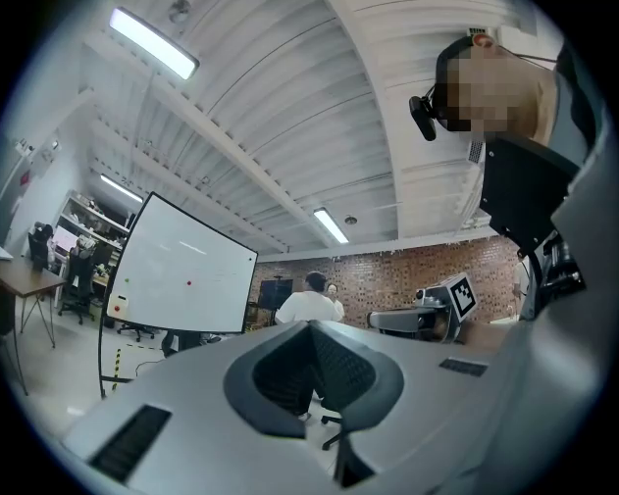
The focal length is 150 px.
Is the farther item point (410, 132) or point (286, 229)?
point (286, 229)

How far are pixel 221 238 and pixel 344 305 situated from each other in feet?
10.57

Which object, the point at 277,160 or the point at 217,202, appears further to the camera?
the point at 217,202

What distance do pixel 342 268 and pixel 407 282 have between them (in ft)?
5.55

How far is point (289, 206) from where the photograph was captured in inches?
112.79

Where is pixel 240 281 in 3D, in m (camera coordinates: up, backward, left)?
(-0.403, -1.614, 0.798)

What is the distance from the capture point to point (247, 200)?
10.354ft

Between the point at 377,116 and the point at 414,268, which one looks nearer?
the point at 377,116

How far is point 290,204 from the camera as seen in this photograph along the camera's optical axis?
2.89 metres

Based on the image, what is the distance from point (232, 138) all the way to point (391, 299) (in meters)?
4.36

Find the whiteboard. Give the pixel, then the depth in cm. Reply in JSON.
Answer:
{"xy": [184, 266], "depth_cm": 106.8}

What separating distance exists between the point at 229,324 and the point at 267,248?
4.52 m

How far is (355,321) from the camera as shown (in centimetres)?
328.2

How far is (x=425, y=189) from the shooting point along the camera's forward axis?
223.7 centimetres

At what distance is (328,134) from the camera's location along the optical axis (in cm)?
167.4

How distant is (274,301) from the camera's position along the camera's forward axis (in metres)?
3.63

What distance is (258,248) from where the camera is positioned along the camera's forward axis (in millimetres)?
5943

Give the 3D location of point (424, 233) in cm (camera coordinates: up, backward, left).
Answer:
(36.8, -352.7, -322.2)
